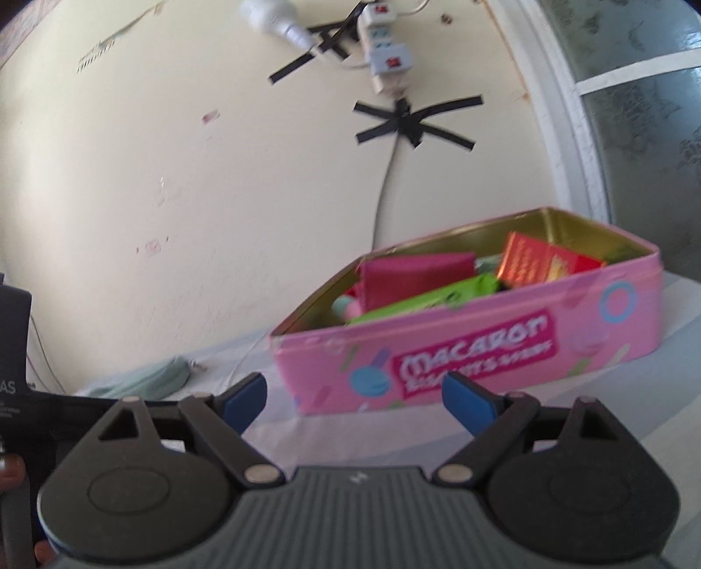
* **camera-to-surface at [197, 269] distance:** 52.0 cm.
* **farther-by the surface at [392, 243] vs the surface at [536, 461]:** 46.2 cm.
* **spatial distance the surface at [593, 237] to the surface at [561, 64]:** 35.8 cm.
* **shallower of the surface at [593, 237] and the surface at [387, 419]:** The surface at [387, 419].
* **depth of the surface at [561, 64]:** 35.2 cm.
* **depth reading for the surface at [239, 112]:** 44.2 cm.
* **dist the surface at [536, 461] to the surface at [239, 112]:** 56.7 cm.
